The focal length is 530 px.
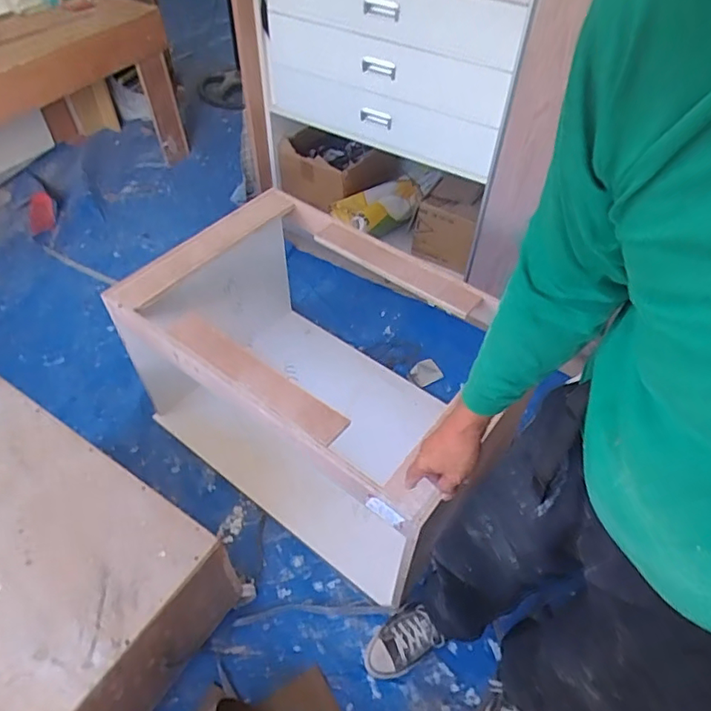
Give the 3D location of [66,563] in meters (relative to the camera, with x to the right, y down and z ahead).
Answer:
(-0.498, 0.359, 0.913)

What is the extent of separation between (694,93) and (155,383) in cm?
150.4

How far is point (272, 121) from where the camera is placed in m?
1.789

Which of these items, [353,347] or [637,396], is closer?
[637,396]

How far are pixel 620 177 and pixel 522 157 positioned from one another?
1236 millimetres

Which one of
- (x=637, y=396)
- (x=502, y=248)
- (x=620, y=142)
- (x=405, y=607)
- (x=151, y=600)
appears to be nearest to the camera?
(x=620, y=142)

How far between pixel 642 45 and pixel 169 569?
0.968m

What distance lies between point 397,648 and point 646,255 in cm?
114.1

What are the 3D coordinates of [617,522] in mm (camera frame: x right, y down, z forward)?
(212, 135, 428)

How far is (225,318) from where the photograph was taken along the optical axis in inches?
61.66

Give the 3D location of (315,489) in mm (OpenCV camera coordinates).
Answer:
(-109, 367, 1451)

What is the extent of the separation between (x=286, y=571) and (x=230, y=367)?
22.19 inches

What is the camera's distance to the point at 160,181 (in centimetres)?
234.5

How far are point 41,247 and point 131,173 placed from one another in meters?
0.583

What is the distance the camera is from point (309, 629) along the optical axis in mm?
1219

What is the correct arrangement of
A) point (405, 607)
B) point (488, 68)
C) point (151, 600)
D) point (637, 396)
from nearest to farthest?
point (637, 396)
point (151, 600)
point (405, 607)
point (488, 68)

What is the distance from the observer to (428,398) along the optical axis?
164.6cm

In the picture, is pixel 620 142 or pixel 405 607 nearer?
pixel 620 142

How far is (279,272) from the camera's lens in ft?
5.334

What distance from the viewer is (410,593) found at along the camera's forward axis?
4.133 feet

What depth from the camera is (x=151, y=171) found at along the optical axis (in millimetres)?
2395

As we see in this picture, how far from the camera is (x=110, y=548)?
93.5cm

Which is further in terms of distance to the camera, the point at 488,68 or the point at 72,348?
the point at 72,348
